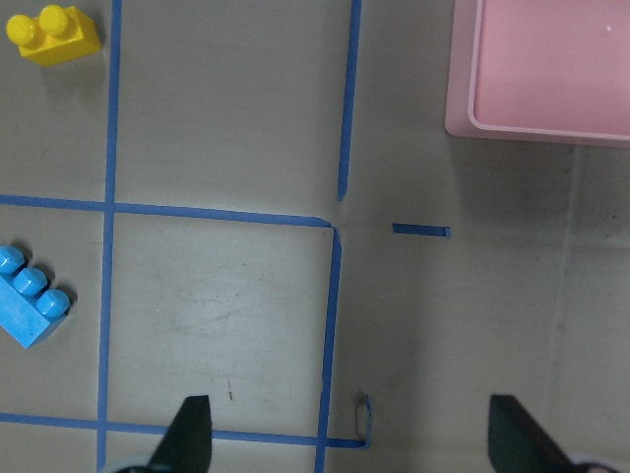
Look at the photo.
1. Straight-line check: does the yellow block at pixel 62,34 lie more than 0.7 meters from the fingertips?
nope
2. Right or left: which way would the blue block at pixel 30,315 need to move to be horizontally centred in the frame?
right
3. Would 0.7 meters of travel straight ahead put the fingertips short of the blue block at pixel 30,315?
nope
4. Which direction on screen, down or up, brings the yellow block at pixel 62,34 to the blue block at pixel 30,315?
down
